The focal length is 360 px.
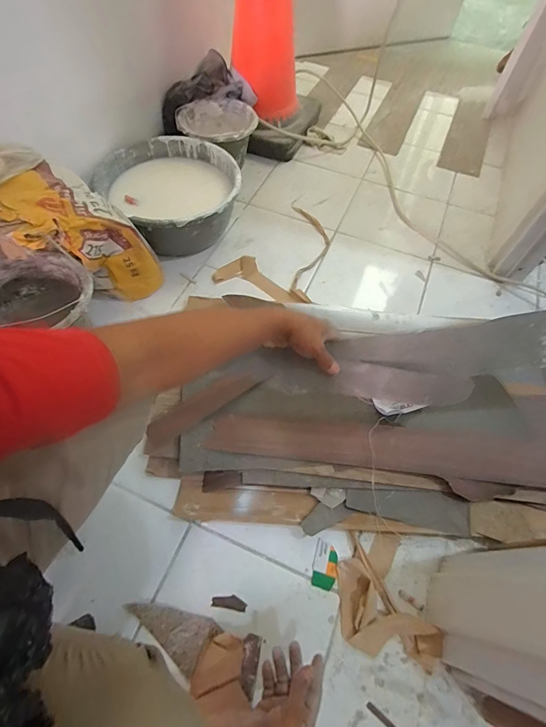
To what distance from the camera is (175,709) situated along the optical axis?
10.85 inches

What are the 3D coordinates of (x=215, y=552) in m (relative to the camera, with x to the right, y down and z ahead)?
(-0.107, 0.348, 0.661)

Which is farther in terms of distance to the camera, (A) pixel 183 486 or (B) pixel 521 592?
(A) pixel 183 486

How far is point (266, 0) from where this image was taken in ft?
3.483

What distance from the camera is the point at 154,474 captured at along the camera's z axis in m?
0.726

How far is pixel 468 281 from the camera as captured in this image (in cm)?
105.4

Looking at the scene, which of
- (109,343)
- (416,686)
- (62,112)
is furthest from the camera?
(62,112)

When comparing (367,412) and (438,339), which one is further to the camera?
(367,412)

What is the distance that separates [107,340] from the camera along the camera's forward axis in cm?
34.3

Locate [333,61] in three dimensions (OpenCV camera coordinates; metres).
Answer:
(0.299, -1.493, 1.772)

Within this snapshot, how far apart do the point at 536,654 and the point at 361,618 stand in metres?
0.279

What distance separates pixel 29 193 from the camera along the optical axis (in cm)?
67.5

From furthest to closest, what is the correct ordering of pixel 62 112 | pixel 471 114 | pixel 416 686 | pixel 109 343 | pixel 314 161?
pixel 471 114 > pixel 314 161 > pixel 62 112 > pixel 416 686 > pixel 109 343

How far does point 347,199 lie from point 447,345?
81.1 cm

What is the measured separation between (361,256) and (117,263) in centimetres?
67.8

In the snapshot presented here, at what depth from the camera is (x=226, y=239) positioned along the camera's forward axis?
1.079 metres

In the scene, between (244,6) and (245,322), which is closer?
(245,322)

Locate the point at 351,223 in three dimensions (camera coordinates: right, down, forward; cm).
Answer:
(25.0, -44.9, 114.7)

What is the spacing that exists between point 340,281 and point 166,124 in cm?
79.0

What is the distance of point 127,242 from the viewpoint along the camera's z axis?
32.95 inches

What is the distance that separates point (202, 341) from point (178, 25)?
1.444m

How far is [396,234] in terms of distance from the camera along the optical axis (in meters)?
1.138

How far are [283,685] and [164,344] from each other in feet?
1.673
